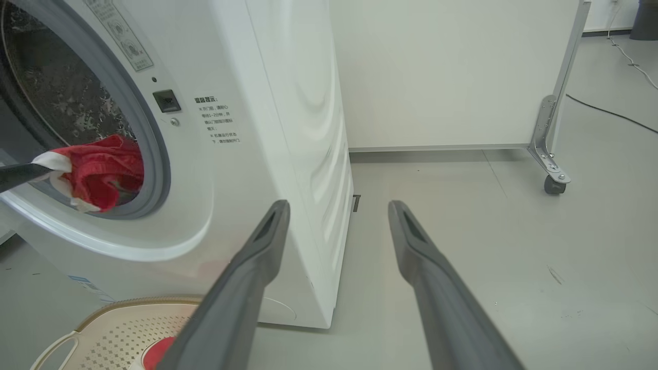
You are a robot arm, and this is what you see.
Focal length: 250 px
### Which is more close to camera, the surface at (524, 92) or the surface at (216, 207)?
the surface at (216, 207)

### Let me know the depth of the surface at (452, 194).
about 0.754 m

### Could you check if the surface at (149, 186) is closer to the camera than 0.71 m? Return a boolean.
true

### Estimate the camera's range to the surface at (505, 111).
about 0.732 m

### If you measured from the camera, how much farther would the surface at (346, 49) be than the surface at (528, 307)?
about 0.237 m

### Estimate, in the real 3D scene, the distance from the surface at (505, 111) to the surface at (149, 186).
about 0.884 m

